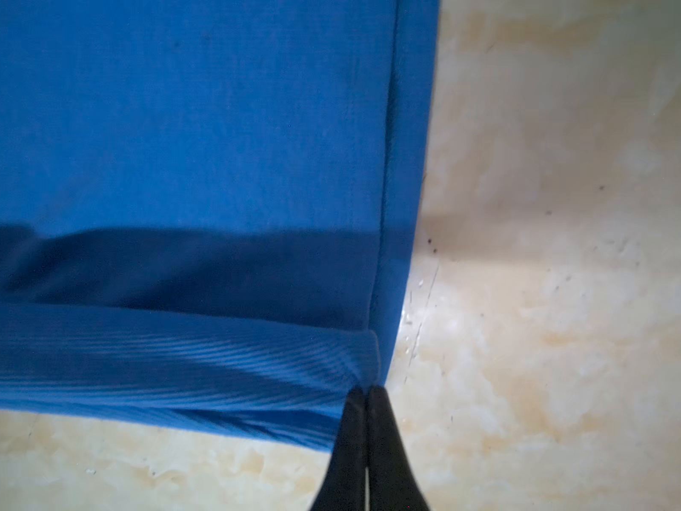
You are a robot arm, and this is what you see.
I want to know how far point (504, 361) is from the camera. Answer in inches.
5.7
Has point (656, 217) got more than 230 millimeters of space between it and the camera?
no
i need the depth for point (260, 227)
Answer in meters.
0.133
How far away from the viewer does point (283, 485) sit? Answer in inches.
7.8
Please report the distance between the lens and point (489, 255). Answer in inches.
5.1
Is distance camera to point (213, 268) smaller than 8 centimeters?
no
